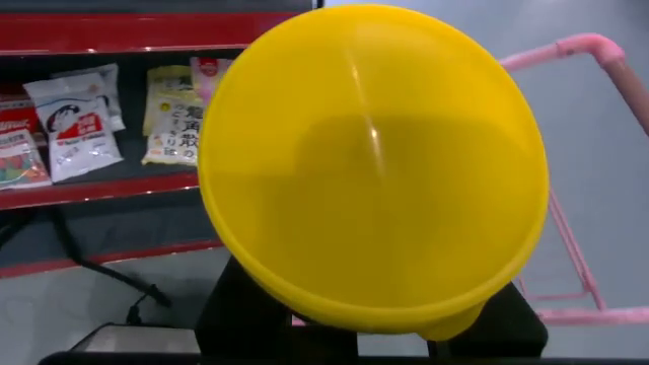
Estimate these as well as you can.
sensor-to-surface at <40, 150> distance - 708 millimetres
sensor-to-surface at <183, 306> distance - 1122 millimetres
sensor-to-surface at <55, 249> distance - 1028 millimetres
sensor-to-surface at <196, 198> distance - 1132 millimetres
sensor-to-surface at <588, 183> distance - 1522 millimetres
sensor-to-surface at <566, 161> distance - 1533 millimetres
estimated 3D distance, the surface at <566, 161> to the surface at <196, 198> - 1599 millimetres
